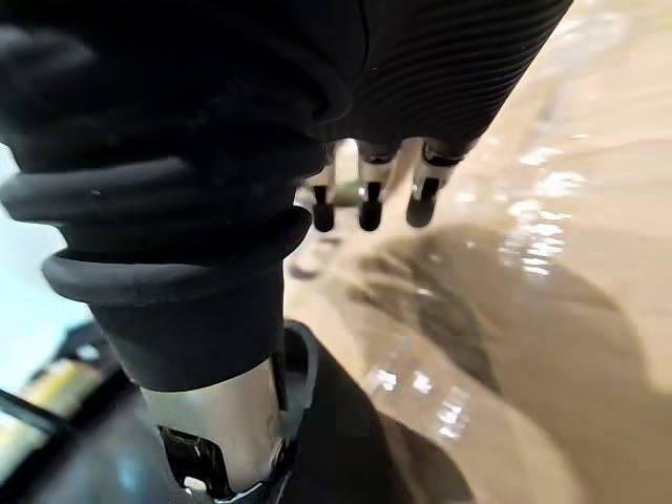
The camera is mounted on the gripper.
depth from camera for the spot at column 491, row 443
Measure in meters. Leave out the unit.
0.118
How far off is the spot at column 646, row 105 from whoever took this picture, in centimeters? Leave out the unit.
14.0
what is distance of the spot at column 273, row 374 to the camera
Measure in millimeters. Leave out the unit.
87
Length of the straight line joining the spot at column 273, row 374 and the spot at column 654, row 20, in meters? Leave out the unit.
0.251
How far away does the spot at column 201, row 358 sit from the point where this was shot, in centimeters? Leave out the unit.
6.9
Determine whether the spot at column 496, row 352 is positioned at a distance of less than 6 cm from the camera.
No.
